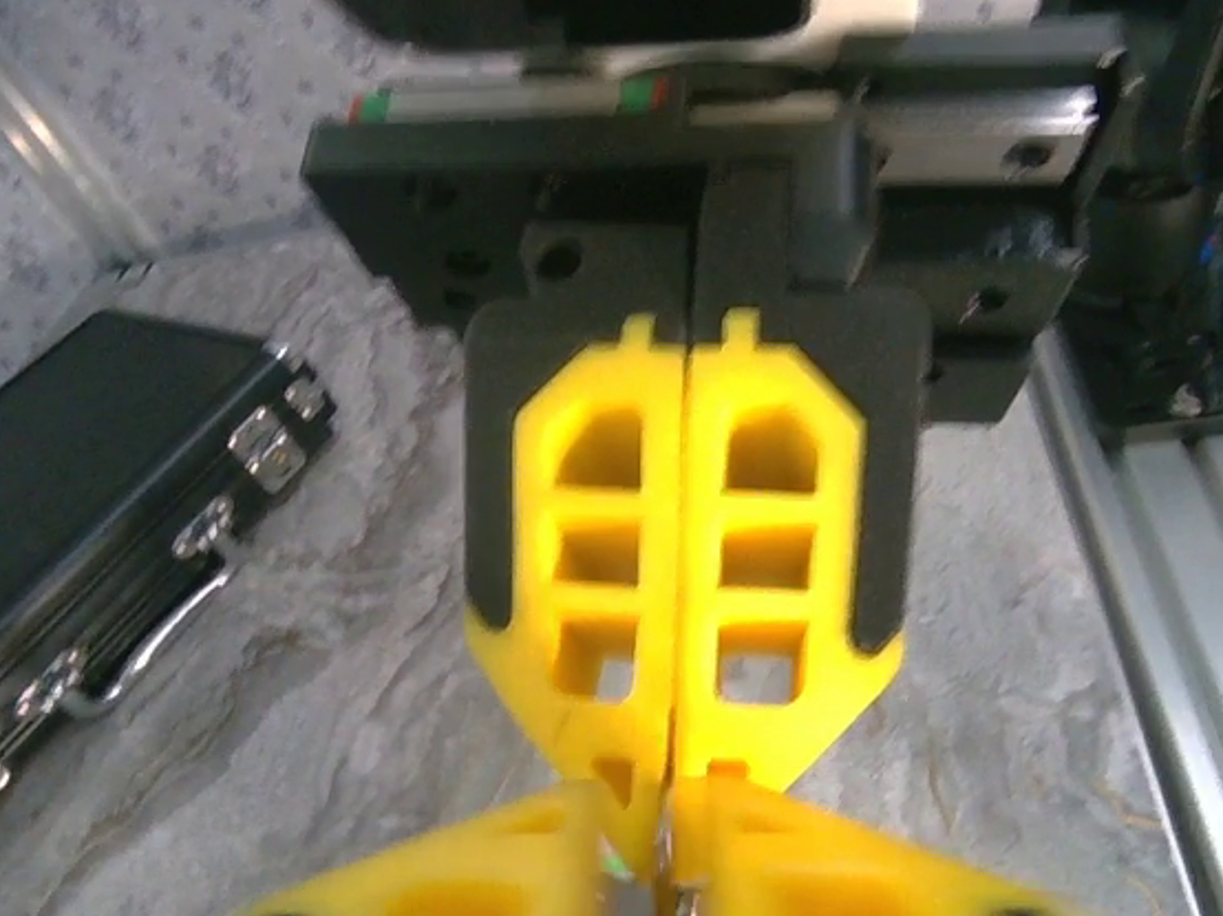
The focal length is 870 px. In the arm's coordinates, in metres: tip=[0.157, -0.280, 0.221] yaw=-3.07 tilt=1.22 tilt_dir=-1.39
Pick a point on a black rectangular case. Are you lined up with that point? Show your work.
Black rectangular case: pixel (73, 526)
Spot straight below the gripper: (659, 848)
Offset right in the picture ≈ -0.311 m
Offset up in the picture ≈ 0.225 m
Picture right, in the arm's axes = (cos(yaw), sin(yaw)) = (cos(-3.07), sin(-3.07)) = (-0.997, -0.072)
Picture up, in the arm's axes = (-sin(yaw), cos(yaw)) = (0.072, -0.997)
Move = offset right × picture right + offset up × picture up = -0.311 × (-0.997, -0.072) + 0.225 × (0.072, -0.997) = (0.326, -0.202) m
Goal = tip + move = (0.157, -0.280) + (0.326, -0.202) = (0.483, -0.482) m
Length of the move = √(0.326² + (-0.202)²) = 0.384 m
Lined up (within 0.02 m)? 0.384 ≥ 0.02, so no
